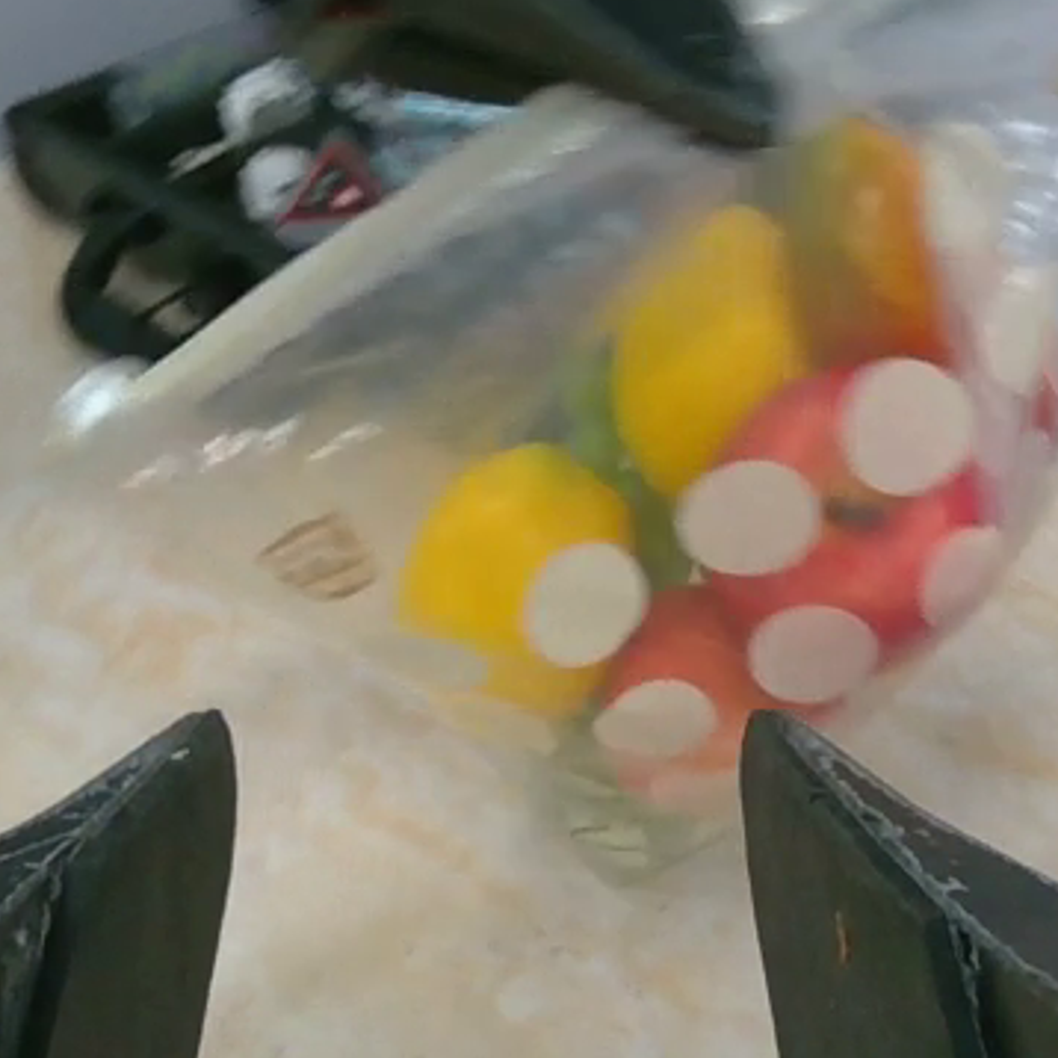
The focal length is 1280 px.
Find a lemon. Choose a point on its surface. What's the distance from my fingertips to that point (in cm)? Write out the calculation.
Where the fingertips would meet: pixel (489, 752), depth ≈ 14.9 cm
Lemon: pixel (710, 338), depth ≈ 26.2 cm
Forward = object depth − fingertip depth = 26.2 − 14.9 = 11.3 cm
Right of the fingertips ≈ 4.2 cm
Down from the fingertips ≈ -6.9 cm
Straight-line distance = √(forward² + right² + down²) = √(11.3² + 4.2² + (-6.9)²) = 13.9 cm
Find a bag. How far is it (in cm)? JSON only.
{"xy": [613, 441], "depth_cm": 26.8}
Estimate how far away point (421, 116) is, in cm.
62.4
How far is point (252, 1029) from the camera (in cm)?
36.8
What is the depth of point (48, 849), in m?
0.100
